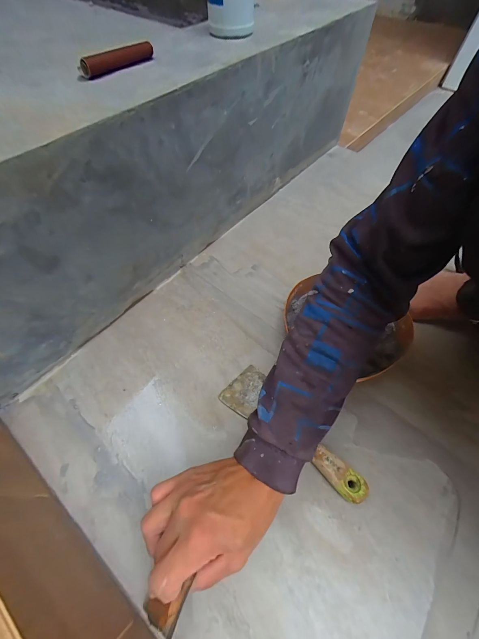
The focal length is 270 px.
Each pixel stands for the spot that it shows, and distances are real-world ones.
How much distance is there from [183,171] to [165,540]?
0.433 metres

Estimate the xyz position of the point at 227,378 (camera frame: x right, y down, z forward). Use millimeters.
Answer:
(-17, 86, 400)

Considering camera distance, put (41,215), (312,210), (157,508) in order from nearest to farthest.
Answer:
(157,508) < (41,215) < (312,210)

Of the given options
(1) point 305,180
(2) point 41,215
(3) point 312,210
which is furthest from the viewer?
(1) point 305,180

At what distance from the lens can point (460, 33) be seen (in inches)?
52.53

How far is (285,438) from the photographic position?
0.256 m

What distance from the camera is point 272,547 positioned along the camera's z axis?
0.295 meters

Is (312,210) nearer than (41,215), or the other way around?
(41,215)

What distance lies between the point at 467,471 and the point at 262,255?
1.440 feet

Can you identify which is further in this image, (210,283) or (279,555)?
(210,283)

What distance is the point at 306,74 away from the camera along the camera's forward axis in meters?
0.502

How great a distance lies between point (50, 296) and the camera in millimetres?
334

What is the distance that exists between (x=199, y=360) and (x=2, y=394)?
259 millimetres

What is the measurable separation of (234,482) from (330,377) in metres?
0.134

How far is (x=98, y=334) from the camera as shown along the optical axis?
428mm

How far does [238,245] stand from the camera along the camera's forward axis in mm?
541

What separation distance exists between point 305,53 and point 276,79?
84mm

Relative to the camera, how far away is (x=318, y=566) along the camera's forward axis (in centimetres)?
28.9

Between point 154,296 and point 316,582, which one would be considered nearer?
point 316,582

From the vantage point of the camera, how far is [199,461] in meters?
0.338

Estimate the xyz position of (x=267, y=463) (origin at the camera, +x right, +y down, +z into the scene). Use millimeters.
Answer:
(26, 134, 256)

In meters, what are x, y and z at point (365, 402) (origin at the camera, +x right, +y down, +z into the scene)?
(0.174, 0.115, 0.378)

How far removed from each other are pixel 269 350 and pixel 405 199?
0.858ft
